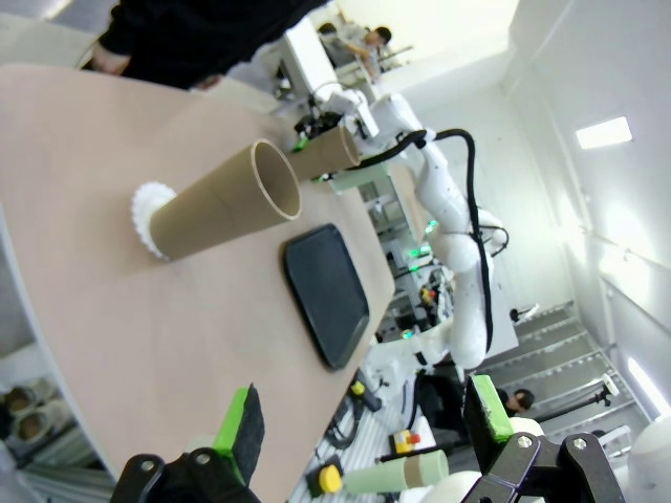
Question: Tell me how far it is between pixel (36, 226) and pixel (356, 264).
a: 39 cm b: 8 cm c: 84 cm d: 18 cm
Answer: c

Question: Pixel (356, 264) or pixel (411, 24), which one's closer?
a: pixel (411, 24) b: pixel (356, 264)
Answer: b

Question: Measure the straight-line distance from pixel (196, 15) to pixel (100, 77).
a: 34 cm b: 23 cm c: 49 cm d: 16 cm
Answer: a

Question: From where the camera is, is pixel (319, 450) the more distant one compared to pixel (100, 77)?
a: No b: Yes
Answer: b

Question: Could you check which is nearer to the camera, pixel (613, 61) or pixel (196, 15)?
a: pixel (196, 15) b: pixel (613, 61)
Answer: a

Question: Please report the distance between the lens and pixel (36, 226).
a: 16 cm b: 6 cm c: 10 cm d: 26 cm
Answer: d

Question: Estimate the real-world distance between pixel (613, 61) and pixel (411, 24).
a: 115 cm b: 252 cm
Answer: b

